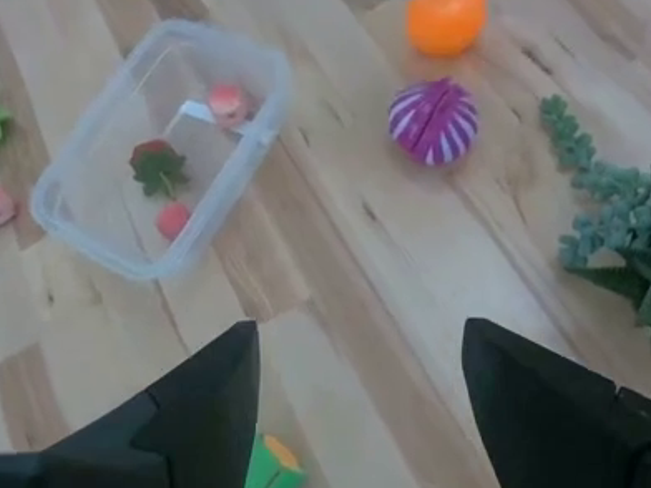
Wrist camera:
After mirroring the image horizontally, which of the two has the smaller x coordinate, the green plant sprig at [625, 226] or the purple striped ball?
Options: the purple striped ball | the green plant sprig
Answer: the green plant sprig
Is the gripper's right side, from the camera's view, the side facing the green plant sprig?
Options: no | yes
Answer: yes
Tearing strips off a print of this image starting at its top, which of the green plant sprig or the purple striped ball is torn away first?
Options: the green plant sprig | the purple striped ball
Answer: the purple striped ball
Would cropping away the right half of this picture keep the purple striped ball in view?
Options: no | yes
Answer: no
